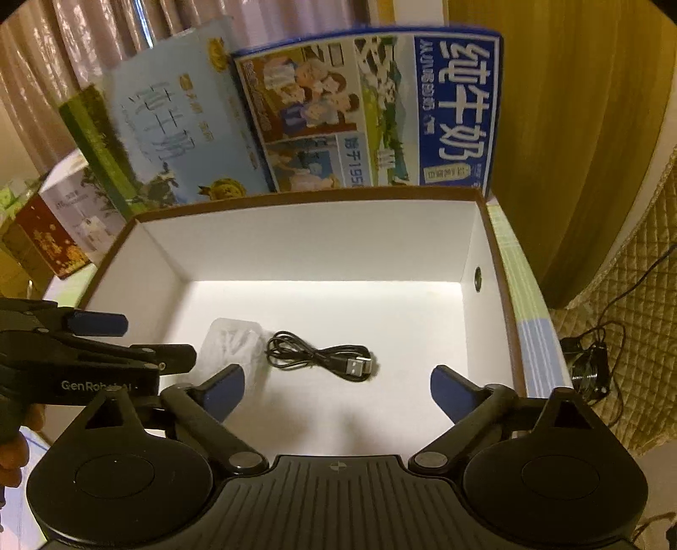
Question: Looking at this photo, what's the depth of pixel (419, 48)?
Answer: Approx. 23.4 cm.

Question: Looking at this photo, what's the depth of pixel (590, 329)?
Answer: Approx. 51.5 cm.

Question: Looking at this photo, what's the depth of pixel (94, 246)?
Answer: Approx. 38.8 cm.

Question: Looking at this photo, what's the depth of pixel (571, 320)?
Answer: Approx. 58.7 cm.

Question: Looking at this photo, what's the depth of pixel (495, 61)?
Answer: Approx. 22.9 cm.

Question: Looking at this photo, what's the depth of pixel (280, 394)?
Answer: Approx. 26.8 cm.

